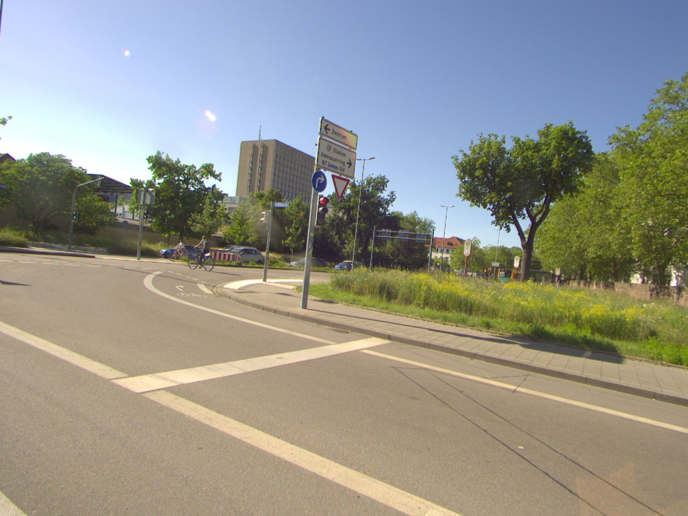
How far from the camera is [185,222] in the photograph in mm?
50766

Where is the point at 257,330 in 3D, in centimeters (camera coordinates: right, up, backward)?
(-179, -145, -876)

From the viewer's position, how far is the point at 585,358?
29.8 feet

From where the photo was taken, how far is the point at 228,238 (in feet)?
244

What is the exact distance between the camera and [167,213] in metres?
49.8

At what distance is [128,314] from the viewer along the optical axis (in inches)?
345

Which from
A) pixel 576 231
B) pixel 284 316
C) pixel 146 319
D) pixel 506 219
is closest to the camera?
pixel 146 319

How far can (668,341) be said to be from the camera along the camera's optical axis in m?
10.3

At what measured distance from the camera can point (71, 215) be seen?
44.4m

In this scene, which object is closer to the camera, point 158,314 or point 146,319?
point 146,319

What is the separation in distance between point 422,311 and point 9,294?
10.5m

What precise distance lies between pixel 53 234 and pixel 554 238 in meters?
55.6

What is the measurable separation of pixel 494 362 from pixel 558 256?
173 feet

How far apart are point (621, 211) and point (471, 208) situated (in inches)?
735

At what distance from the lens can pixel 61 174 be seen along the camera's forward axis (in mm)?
44012

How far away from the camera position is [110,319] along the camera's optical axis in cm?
803

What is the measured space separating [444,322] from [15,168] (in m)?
42.1

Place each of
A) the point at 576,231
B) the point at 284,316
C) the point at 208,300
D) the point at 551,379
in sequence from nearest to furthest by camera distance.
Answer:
the point at 551,379 < the point at 284,316 < the point at 208,300 < the point at 576,231

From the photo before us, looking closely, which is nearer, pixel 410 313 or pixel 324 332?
pixel 324 332

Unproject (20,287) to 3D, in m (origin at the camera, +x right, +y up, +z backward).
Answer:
(-7.82, -0.70, -10.42)

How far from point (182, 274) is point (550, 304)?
48.1 ft

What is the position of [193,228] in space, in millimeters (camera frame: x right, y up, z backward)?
(-16144, 2950, -45881)

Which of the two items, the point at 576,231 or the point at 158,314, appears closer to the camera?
the point at 158,314
